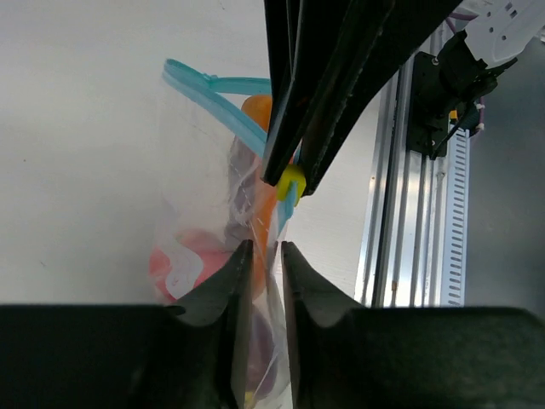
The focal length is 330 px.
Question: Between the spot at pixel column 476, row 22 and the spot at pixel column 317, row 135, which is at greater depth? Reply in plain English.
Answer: The farther one is the spot at pixel column 476, row 22.

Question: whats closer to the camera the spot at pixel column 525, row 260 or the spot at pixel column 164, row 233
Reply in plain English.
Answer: The spot at pixel column 164, row 233 is in front.

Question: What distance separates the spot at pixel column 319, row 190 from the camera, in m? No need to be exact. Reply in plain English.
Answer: Somewhere near 0.49m.

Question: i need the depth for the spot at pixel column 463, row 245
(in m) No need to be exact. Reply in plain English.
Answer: 0.51m.

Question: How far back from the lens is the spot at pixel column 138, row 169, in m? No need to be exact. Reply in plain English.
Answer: I'd estimate 0.44m.

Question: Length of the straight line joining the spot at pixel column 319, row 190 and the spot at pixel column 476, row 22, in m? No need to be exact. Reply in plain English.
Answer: 0.29m or so.

